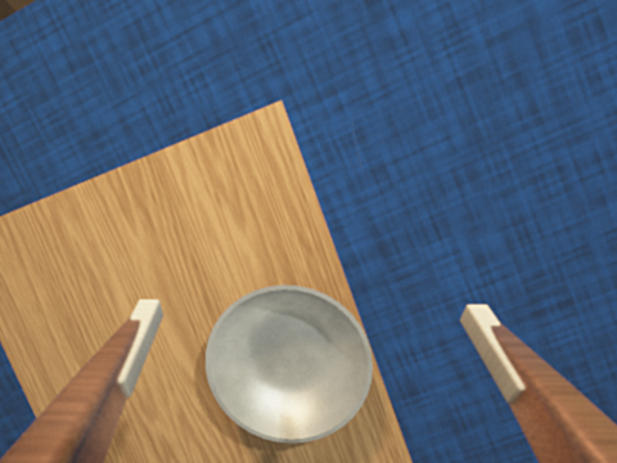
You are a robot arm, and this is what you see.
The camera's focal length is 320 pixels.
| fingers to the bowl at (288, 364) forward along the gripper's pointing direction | 8 centimeters. |
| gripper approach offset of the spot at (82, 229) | 13 centimeters. |
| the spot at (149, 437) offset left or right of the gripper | Left by 12 centimeters. |
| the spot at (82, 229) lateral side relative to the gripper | Left. |
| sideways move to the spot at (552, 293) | Right by 18 centimeters. |
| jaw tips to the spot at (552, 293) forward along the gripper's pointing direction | 10 centimeters. |
